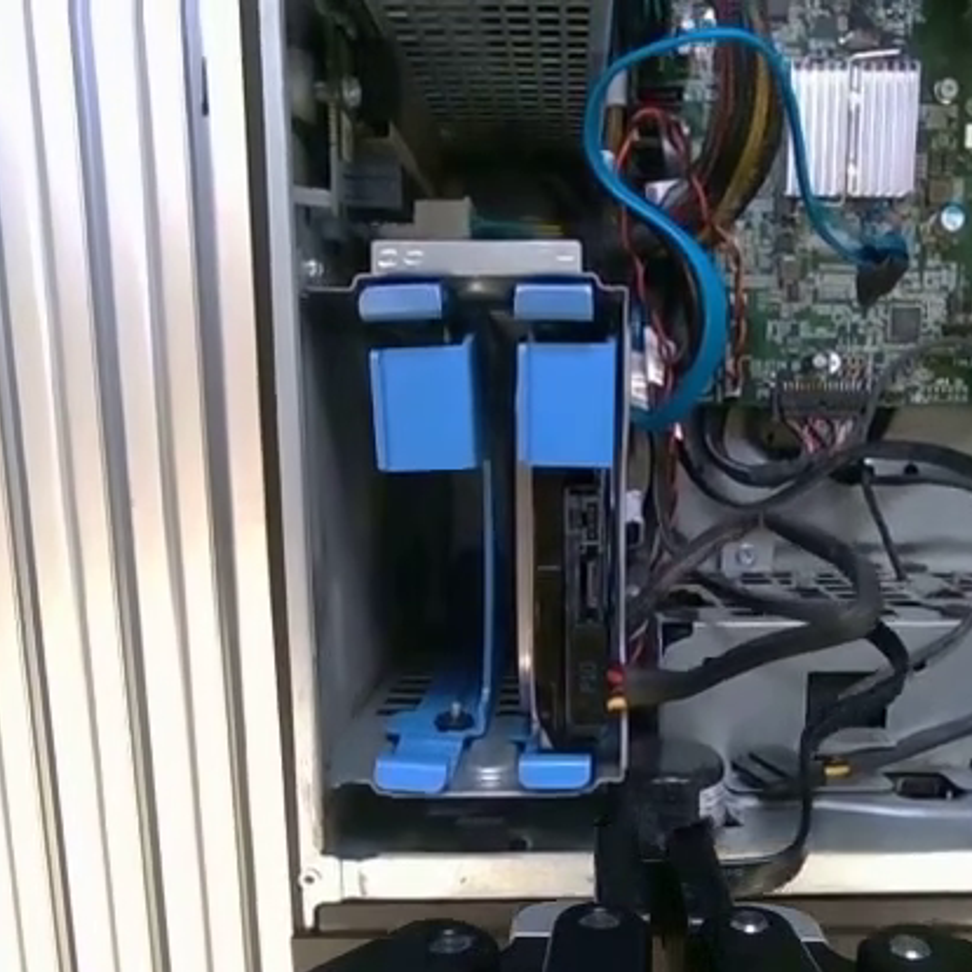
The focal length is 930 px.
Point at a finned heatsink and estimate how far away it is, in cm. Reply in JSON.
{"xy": [858, 123], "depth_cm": 31.5}
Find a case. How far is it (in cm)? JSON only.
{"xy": [952, 876], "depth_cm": 20.8}
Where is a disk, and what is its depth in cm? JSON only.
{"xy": [592, 590], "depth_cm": 21.3}
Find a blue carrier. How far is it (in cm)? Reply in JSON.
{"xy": [423, 407], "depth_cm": 20.0}
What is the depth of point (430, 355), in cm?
19.8
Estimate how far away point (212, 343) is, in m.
0.35
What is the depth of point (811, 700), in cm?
27.3
